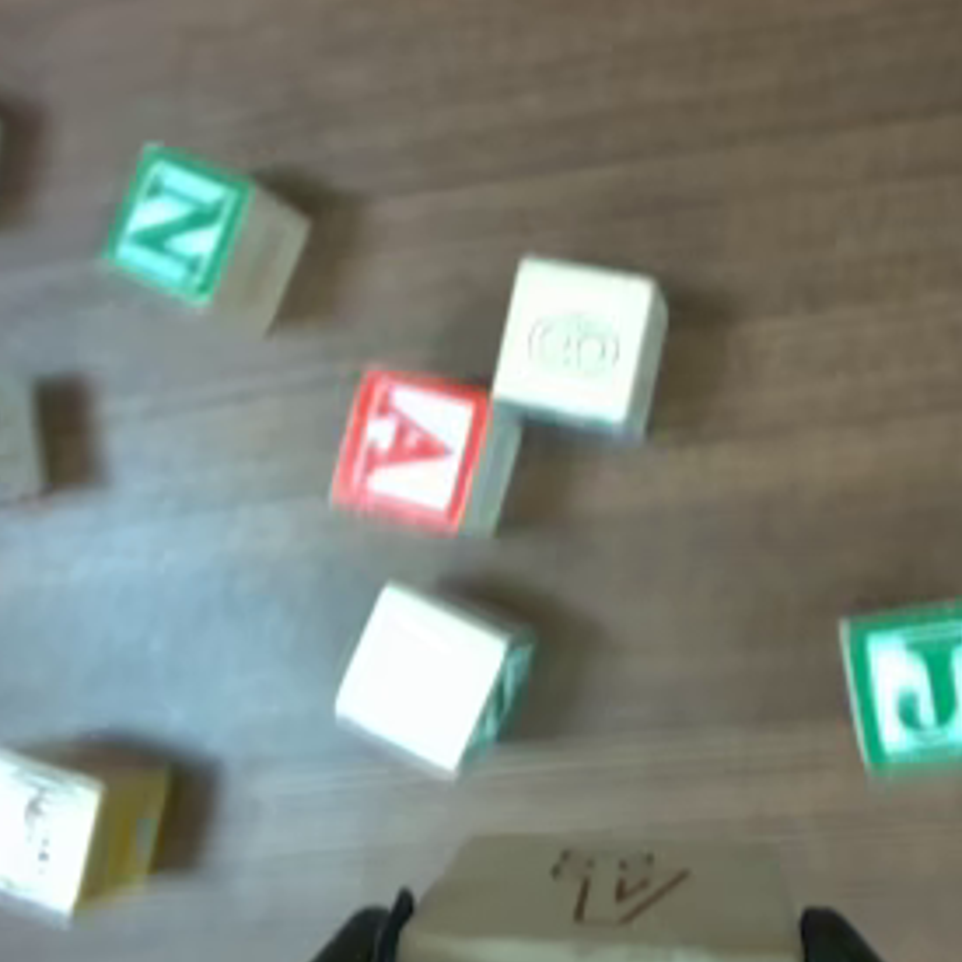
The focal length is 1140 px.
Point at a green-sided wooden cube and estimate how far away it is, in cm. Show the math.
Location: (928, 655)
Endpoints: (917, 607), (944, 765)
Apparent size = √((944 - 917)² + (765 - 607)²) = 160 px
Actual size ≈ 3.2 cm
Distance = focal length · actual size / apparent size = 1140 · 3.2 / 160 = 22.8 cm
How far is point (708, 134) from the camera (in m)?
0.265
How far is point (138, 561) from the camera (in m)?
0.287
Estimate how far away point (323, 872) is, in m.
0.275
